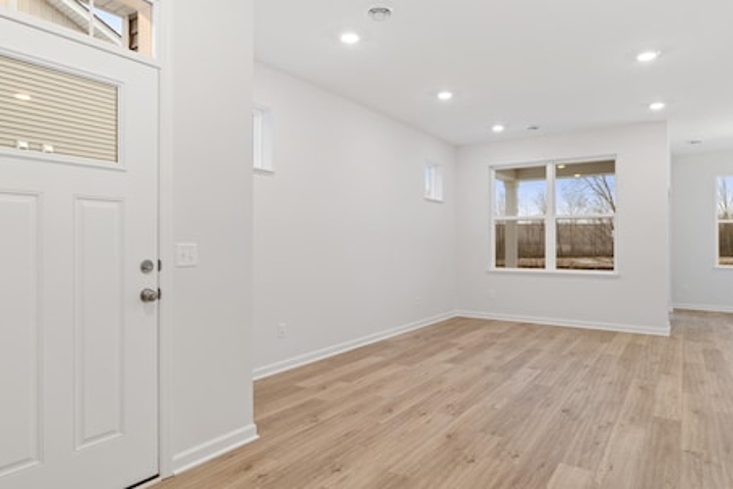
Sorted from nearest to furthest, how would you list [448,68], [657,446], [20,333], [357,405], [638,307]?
[20,333] → [657,446] → [357,405] → [448,68] → [638,307]

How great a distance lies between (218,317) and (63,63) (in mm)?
1383

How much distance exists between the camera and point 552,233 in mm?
6839

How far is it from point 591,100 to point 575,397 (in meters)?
3.27

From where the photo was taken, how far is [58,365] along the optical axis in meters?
1.92

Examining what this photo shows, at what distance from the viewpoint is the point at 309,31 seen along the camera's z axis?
343 cm

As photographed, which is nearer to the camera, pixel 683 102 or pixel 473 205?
pixel 683 102

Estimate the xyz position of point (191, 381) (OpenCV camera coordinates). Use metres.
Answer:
(-0.90, 0.71, 2.41)

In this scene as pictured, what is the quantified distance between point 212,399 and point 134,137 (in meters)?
1.40

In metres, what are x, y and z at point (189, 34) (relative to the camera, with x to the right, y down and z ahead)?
(-0.92, -1.09, 2.40)

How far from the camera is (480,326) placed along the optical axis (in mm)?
6428

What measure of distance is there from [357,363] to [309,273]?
99 centimetres

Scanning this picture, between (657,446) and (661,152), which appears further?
(661,152)

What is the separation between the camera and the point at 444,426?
2.95 metres

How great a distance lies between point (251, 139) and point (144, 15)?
2.63 ft

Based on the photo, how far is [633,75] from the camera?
4.24m

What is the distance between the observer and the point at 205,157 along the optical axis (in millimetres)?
2477

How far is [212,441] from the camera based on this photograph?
2511 mm

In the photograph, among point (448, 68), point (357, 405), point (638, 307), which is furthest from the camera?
point (638, 307)

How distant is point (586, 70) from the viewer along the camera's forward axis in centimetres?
414

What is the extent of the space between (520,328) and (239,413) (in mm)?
4643

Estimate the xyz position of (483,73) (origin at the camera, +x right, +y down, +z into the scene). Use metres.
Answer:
(1.08, -1.58, 4.25)

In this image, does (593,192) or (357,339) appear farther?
(593,192)
